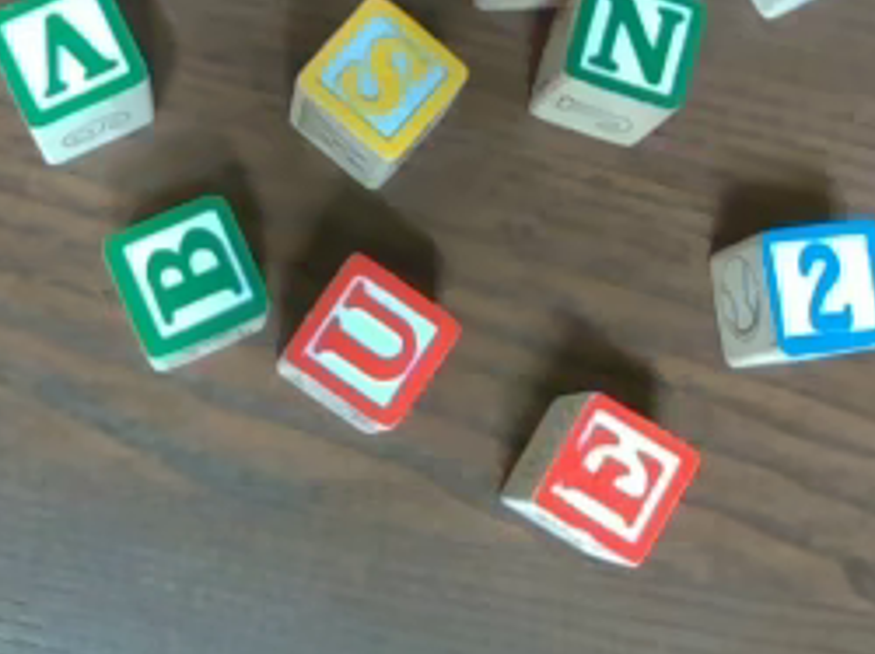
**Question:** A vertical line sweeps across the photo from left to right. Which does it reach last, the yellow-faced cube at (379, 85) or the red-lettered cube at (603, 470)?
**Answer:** the red-lettered cube

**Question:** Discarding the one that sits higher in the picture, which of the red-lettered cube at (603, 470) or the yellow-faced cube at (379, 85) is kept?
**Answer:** the red-lettered cube

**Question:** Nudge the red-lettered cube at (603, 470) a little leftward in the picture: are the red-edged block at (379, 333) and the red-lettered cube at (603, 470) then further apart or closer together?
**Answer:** closer together

